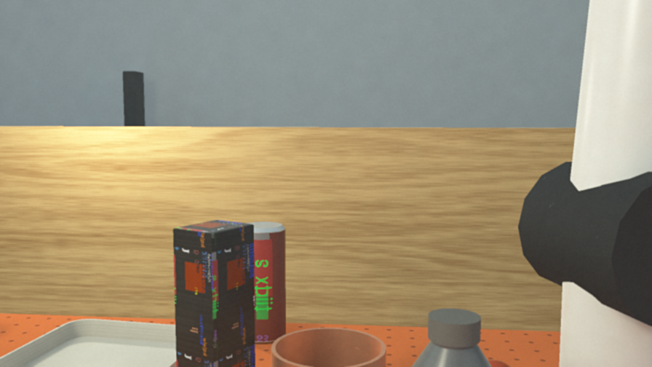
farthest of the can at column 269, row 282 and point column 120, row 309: point column 120, row 309
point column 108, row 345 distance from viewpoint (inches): 27.8
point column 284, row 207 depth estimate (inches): 45.0
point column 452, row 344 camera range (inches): 13.8
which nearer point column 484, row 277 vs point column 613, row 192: point column 613, row 192
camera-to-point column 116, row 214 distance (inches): 46.2
